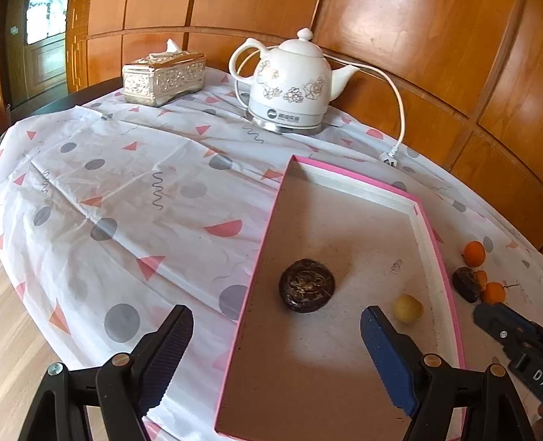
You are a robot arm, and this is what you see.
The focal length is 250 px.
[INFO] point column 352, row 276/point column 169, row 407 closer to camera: Point column 169, row 407.
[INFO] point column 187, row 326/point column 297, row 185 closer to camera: Point column 187, row 326.
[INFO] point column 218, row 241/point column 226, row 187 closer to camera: Point column 218, row 241.
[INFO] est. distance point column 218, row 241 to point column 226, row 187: 8.4 cm.
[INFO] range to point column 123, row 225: 21.8 cm.
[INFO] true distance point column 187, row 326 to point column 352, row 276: 16.8 cm.
